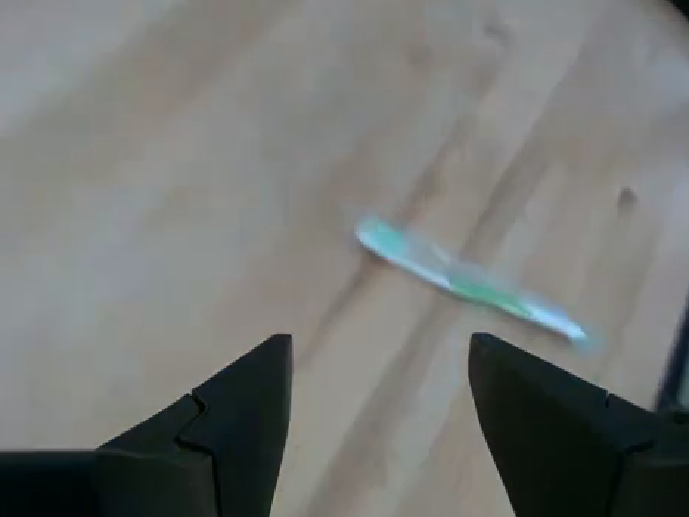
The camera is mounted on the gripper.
distance from camera to the green toothbrush at column 469, row 284, in metres?

0.306

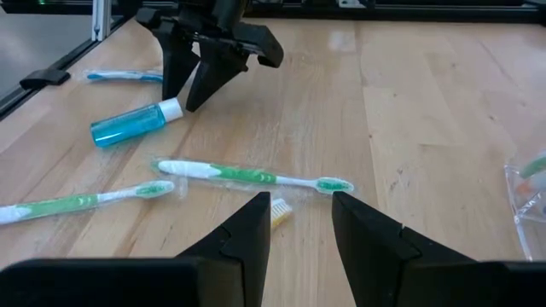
distance from camera to the spot at column 201, row 207, in metres?

0.229

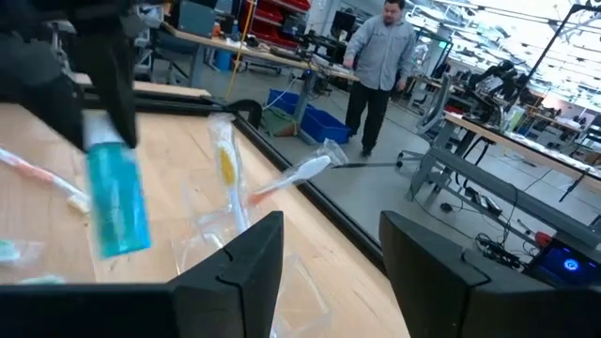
distance from camera to the spot at column 458, row 142, in metres?

2.862

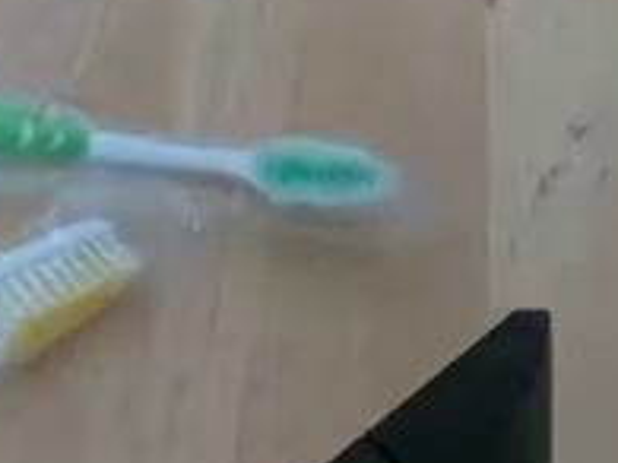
distance from camera to the spot at column 543, row 144, in metres?

0.245

